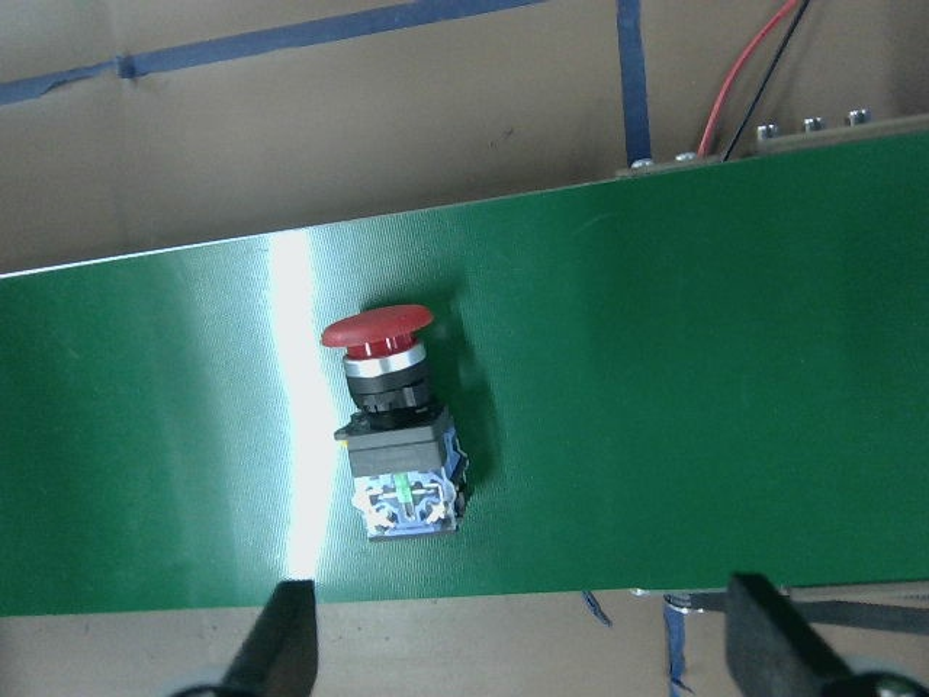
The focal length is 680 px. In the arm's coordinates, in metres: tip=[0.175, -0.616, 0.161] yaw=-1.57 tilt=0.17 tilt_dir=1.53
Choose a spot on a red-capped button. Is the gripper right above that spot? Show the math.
Red-capped button: at (379, 333)
Where the gripper would land: (543, 474)
Gap right in the image: about -0.052 m
Gap up in the image: about 0.056 m
Image right, in the arm's axes = (cos(yaw), sin(yaw)) = (cos(-1.57), sin(-1.57)) = (0.001, -1.000)
Image up, in the arm's axes = (-sin(yaw), cos(yaw)) = (1.000, 0.001)
Move = gap right * image right + gap up * image up = -0.052 * (0.001, -1.000) + 0.056 * (1.000, 0.001) = (0.056, 0.052) m
Goal = tip + move = (0.175, -0.616) + (0.056, 0.052) = (0.231, -0.564) m
Distance to move = sqrt(0.056^2 + 0.052^2) = 0.076 m
Lined up (within 0.02 m)? 0.076 >= 0.02, so no
